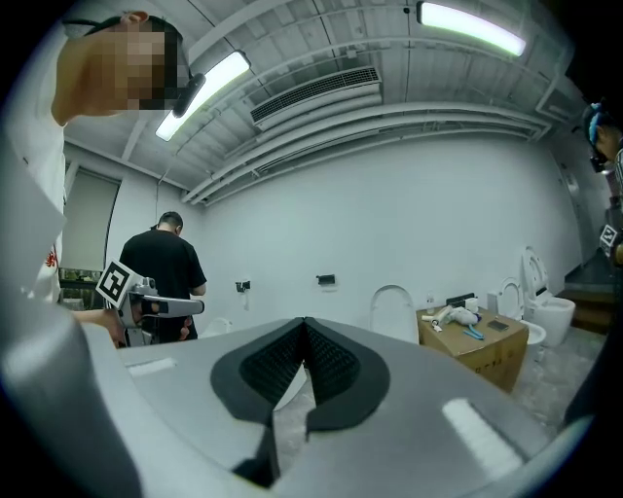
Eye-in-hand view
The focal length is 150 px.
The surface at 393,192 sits 132 cm from the camera.
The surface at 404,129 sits 125 cm from the camera.
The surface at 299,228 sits 166 cm from the camera.
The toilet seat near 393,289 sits 105 cm from the camera.
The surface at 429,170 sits 118 cm from the camera.
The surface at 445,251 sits 108 cm from the camera.
